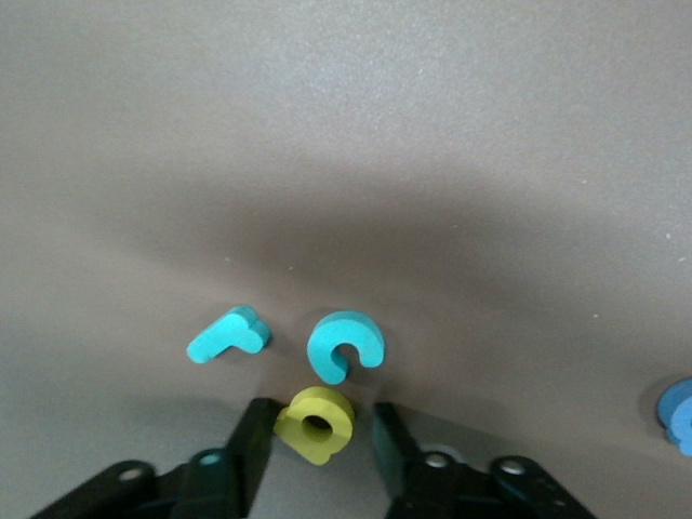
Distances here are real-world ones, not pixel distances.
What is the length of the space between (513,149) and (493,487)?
9.1cm

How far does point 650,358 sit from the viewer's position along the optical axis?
138mm

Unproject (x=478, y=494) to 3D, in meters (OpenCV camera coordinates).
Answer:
(0.032, 0.057, 0.104)

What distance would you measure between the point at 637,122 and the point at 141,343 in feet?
0.571

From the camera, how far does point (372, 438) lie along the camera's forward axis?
15.3 centimetres

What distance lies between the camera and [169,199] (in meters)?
0.134

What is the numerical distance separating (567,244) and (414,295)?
0.163ft

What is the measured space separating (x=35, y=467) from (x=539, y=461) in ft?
0.652

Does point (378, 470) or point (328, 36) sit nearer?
point (328, 36)

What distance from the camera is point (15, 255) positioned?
0.470 ft

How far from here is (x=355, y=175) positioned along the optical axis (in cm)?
12.8

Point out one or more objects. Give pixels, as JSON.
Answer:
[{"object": "blue round letter", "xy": [679, 411]}]

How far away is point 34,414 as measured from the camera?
162 mm

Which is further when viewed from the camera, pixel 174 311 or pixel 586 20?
pixel 174 311

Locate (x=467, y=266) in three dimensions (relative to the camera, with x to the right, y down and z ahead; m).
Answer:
(0.038, 0.001, 0.133)

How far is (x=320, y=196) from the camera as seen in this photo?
13.0 cm

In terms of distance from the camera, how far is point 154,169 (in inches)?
5.17
